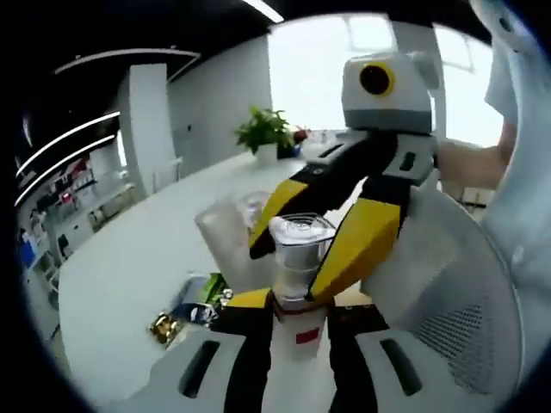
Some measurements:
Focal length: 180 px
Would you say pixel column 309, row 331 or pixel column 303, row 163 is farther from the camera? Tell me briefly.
Pixel column 303, row 163 is the farther one.

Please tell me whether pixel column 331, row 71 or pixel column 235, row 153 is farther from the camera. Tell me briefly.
I'd go with pixel column 235, row 153.

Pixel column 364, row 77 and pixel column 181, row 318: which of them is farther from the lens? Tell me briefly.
Pixel column 181, row 318.

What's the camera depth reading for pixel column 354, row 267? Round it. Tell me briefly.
Pixel column 354, row 267 sits about 7 centimetres away.

